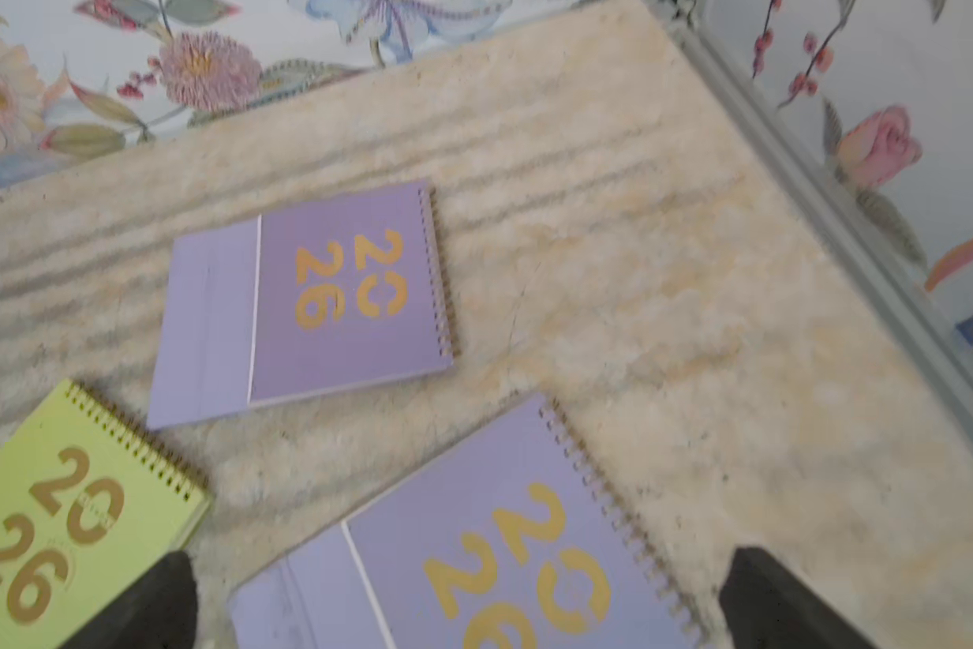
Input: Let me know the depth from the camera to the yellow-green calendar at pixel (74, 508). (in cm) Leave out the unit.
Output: 34.3
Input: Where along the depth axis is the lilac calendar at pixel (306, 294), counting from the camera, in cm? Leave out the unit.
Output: 39.3
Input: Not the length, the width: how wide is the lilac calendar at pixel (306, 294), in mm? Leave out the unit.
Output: 219
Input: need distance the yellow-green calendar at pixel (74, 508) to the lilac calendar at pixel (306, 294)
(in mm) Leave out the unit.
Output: 194
